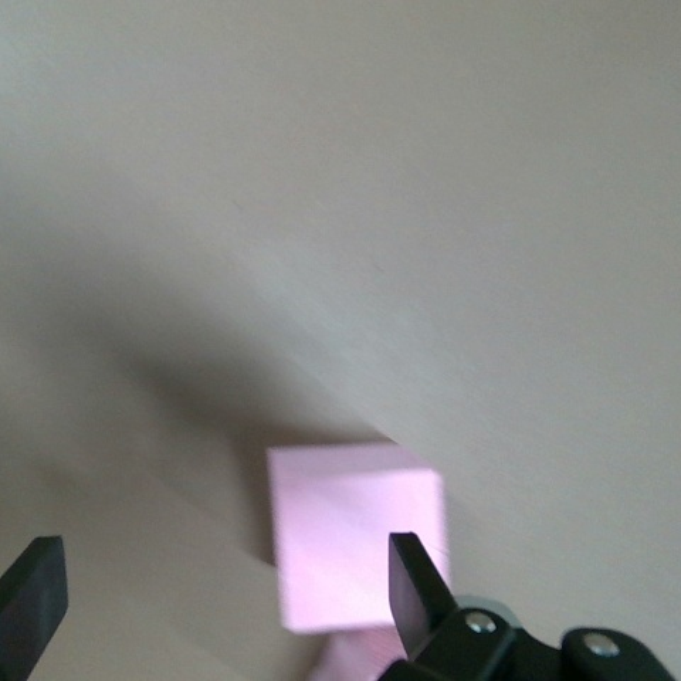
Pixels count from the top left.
**Question:** which way to nudge the arm for the pink block seen at (341, 497), left or right
**Answer:** right

